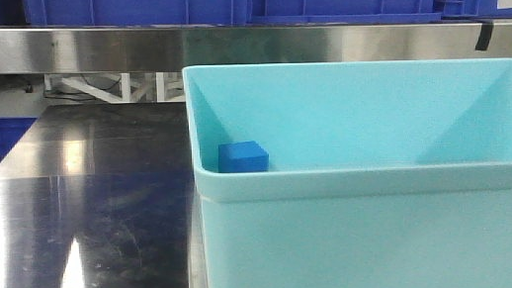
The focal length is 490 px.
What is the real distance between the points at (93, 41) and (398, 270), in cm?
52.3
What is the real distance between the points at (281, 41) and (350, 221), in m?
0.47
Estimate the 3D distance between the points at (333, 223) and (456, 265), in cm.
7.7
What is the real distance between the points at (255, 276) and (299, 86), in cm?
24.7
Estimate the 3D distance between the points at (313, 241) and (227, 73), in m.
0.24
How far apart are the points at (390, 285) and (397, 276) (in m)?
0.006
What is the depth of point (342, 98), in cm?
45.7
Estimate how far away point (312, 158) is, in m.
0.47
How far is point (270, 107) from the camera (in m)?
0.46
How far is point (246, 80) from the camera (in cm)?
44.8
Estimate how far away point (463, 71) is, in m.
0.46
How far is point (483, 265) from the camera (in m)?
0.26
